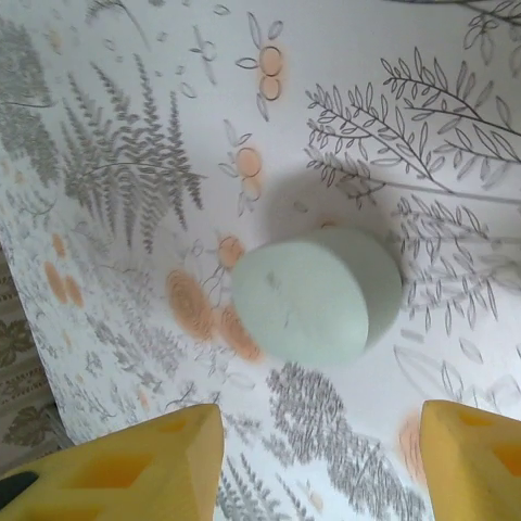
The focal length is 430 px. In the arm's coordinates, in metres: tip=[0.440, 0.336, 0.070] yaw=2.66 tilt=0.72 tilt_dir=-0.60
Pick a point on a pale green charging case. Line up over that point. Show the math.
Pale green charging case: at (317, 295)
Going straight down, the gripper lands at: (431, 328)
Offset right in the picture ≈ -0.023 m
Offset up in the picture ≈ 0.015 m
Picture right, in the arm's axes = (cos(yaw), sin(yaw)) = (cos(2.66), sin(2.66)) = (-0.886, 0.463)
Picture up, in the arm's axes = (-sin(yaw), cos(yaw)) = (-0.463, -0.886)
Move = offset right · picture right + offset up · picture up = -0.023 · (-0.886, 0.463) + 0.015 · (-0.463, -0.886) = (0.013, -0.024) m
Target = tip + move = (0.440, 0.336) + (0.013, -0.024) = (0.453, 0.312) m
Length of the move = √(0.013² + (-0.024)²) = 0.027 m
Lined up to begin with (within 0.02 m)? 0.027 ≥ 0.02, so no
